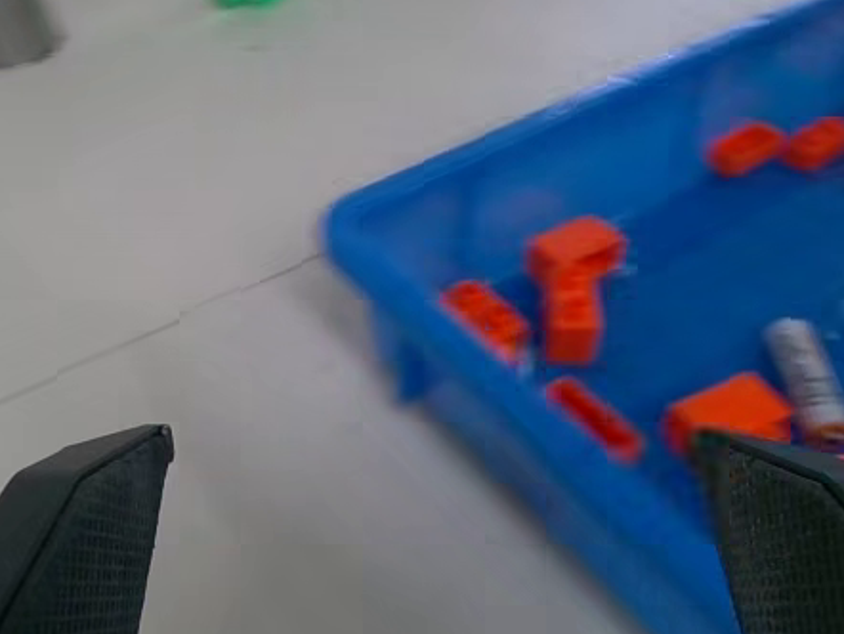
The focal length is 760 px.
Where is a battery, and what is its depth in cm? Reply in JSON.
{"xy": [823, 411], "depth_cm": 22.8}
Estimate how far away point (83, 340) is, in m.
0.28
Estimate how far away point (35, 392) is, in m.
0.27
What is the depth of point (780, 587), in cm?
7.9
